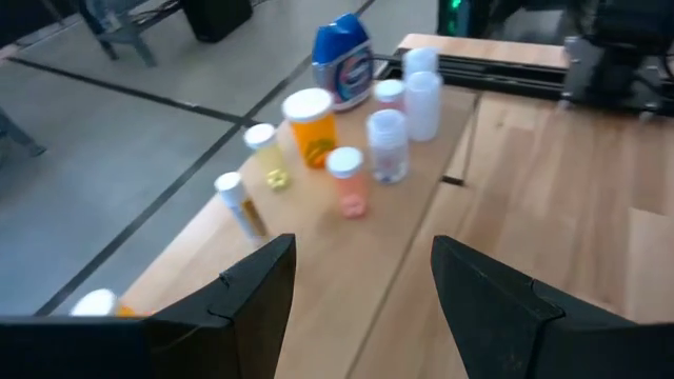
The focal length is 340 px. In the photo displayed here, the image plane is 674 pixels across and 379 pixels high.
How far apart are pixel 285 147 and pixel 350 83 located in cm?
10.0

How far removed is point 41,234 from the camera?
1.80 metres

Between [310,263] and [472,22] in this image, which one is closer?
[310,263]

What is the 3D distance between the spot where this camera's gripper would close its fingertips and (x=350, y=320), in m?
0.15

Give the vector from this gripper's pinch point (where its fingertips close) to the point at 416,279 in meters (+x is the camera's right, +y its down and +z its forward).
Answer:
(0.082, 0.085, 0.298)

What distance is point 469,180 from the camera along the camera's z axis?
0.49 meters

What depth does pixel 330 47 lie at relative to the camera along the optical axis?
346 mm

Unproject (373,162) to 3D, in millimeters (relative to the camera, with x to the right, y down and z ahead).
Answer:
(31, -27, 314)

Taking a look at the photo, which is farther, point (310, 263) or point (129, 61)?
point (129, 61)

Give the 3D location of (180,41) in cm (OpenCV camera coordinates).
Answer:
(-147.9, -140.5, 315.7)

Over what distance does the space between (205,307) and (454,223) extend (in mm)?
428

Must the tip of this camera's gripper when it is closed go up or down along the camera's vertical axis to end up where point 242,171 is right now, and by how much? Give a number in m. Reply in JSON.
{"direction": "up", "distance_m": 0.042}

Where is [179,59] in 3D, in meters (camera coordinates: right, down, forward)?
(-1.373, -1.142, 2.913)

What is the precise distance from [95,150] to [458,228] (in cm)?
252.2

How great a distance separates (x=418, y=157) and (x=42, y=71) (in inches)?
167.99

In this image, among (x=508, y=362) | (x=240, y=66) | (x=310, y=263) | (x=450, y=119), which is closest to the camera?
(x=508, y=362)

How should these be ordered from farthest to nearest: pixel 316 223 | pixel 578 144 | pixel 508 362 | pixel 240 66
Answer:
pixel 240 66 → pixel 578 144 → pixel 316 223 → pixel 508 362

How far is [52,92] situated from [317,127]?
365.2cm

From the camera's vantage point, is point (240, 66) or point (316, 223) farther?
point (240, 66)

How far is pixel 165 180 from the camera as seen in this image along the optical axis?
190.2 cm

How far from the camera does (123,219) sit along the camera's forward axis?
5.764 feet

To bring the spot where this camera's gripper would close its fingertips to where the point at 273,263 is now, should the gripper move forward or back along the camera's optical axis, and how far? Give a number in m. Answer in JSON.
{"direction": "back", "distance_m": 0.029}

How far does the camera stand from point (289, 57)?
261.6cm

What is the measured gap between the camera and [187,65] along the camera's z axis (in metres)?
2.80

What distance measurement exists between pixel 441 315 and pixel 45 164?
275.1 cm

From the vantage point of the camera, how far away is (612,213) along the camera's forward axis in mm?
421

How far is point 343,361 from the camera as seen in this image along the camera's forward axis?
0.732 feet
